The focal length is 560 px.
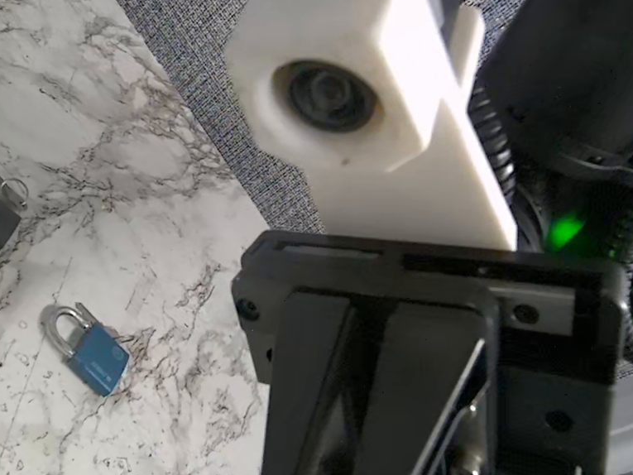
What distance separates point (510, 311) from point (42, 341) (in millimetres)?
307

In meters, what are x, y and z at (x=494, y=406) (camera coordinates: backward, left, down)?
(-0.146, -0.043, 0.040)

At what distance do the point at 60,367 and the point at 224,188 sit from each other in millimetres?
352

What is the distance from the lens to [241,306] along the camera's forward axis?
0.16m

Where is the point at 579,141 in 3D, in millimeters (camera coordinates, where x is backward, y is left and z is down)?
(-186, -80, -28)

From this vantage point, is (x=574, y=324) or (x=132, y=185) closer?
(x=574, y=324)

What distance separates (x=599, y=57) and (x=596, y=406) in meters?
0.09

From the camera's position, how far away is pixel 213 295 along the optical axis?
0.54m

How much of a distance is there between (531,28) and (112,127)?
0.44 metres

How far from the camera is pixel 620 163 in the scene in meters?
0.19

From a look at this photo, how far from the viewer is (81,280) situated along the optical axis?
40.0cm

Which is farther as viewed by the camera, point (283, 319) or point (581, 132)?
point (581, 132)

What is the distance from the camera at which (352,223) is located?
0.16m

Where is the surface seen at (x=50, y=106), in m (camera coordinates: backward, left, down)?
(-0.467, 0.238, -0.109)

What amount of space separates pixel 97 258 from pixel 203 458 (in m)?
0.17

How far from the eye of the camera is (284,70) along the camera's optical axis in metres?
0.10

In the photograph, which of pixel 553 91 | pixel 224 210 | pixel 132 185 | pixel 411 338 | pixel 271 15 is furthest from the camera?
pixel 224 210

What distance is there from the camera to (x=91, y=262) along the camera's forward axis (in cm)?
41.7

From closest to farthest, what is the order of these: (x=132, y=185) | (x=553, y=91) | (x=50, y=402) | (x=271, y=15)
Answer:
(x=271, y=15) → (x=553, y=91) → (x=50, y=402) → (x=132, y=185)

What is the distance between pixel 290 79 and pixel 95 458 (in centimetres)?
31.6

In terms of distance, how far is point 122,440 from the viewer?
0.36 meters

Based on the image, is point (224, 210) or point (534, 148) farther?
point (224, 210)

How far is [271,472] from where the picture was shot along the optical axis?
120 millimetres
